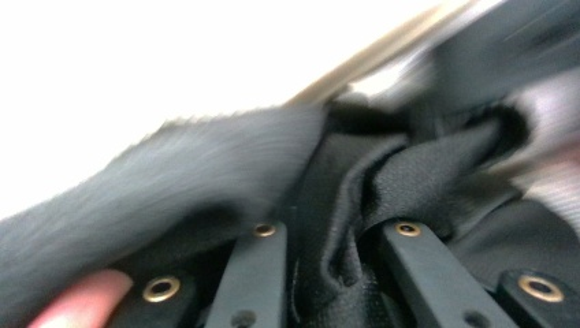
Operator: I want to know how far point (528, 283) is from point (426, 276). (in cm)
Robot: 2.0 cm
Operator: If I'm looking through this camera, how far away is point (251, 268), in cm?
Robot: 6.2 cm
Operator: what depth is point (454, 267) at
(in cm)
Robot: 6.0 cm
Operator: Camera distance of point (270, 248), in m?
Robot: 0.069 m
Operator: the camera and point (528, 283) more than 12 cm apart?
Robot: no
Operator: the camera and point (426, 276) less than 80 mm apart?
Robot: yes
